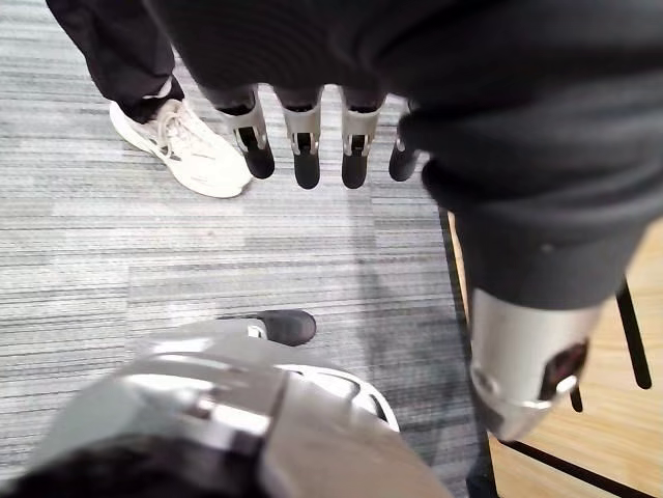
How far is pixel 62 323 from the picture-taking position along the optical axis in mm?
540

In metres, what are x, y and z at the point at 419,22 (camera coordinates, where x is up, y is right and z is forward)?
(0.038, 0.013, 0.050)

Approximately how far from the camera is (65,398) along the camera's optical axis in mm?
516

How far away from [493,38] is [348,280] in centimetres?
63.1

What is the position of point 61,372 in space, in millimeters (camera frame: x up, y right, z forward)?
(-190, -464, 521)

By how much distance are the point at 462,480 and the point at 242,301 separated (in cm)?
56.7

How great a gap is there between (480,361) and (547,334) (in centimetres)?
2.2

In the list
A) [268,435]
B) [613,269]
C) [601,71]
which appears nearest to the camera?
[601,71]

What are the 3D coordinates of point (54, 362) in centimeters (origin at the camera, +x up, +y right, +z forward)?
(-17.4, -47.8, 52.3)

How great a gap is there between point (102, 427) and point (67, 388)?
444 mm

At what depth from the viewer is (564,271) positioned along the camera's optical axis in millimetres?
63

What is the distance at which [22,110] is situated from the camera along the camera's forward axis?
1.975 ft

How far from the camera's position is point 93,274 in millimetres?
569

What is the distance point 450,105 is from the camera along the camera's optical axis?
55 millimetres

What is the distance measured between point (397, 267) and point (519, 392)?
0.628 m

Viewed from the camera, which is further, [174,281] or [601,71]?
[174,281]

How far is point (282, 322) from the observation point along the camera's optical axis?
541mm

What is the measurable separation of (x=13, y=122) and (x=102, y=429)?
0.714 meters

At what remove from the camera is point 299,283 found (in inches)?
25.35

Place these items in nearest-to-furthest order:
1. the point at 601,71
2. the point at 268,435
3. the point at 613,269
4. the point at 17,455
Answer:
the point at 601,71 → the point at 613,269 → the point at 268,435 → the point at 17,455

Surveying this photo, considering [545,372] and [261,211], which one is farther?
[261,211]

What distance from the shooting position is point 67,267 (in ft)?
1.849

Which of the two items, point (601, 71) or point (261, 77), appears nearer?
point (601, 71)
